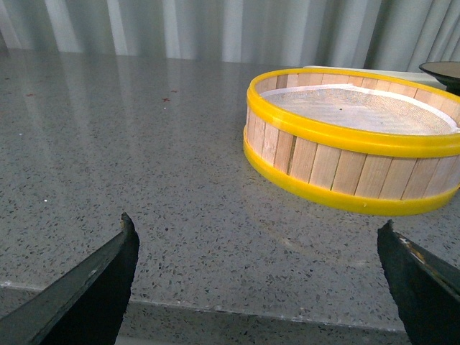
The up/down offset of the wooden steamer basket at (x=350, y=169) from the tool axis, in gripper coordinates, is 1.3 in down.
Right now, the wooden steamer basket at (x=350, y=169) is 5.6 in from the gripper tips.
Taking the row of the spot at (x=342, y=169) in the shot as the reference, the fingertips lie below it.
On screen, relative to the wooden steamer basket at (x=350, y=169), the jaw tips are lower.
